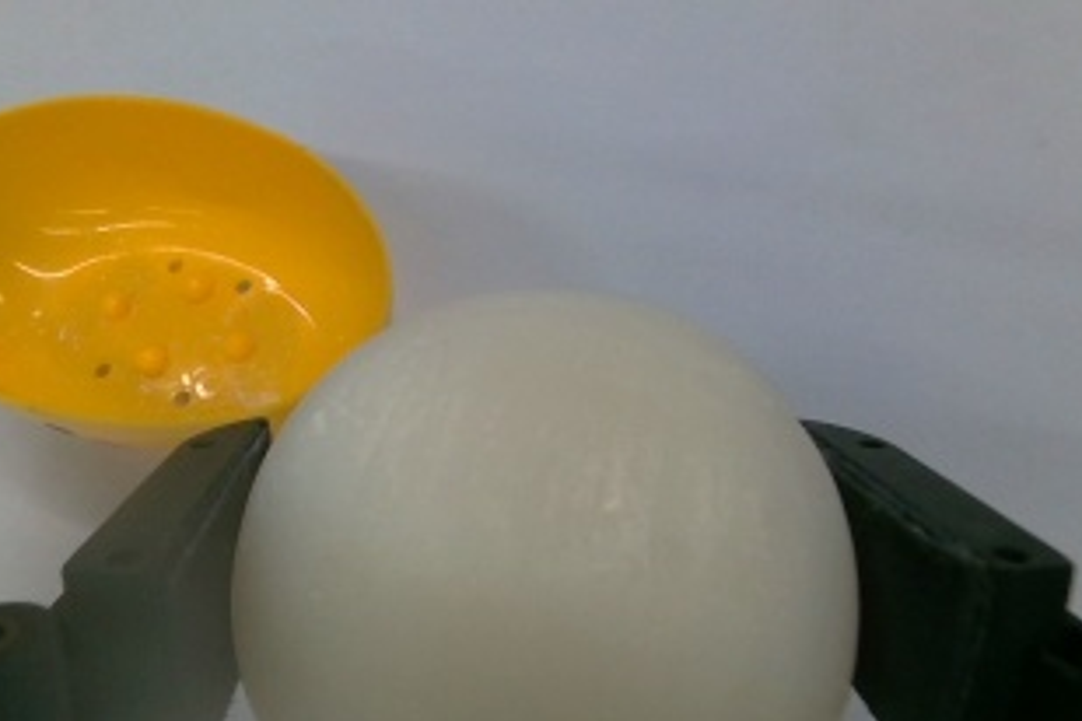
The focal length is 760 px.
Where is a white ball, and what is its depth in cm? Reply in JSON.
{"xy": [548, 596], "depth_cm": 6.4}
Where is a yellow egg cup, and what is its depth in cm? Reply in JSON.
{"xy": [124, 267], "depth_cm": 19.0}
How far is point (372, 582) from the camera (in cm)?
6.7
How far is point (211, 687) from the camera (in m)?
0.076
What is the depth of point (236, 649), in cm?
7.8
